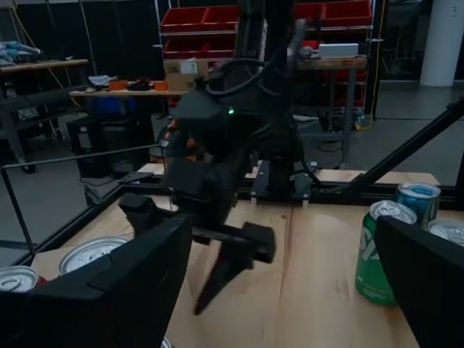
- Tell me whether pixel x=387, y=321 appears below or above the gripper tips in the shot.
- Below.
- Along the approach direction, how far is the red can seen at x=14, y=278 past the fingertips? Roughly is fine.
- About 96 mm.
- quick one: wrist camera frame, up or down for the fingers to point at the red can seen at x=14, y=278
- Down.
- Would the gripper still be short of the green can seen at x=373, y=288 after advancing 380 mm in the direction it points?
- No.
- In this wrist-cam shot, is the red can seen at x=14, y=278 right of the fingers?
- No.
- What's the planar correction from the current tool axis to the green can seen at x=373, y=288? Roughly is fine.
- Right by 135 mm, down by 211 mm.
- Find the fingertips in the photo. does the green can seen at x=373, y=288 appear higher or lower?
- Lower.
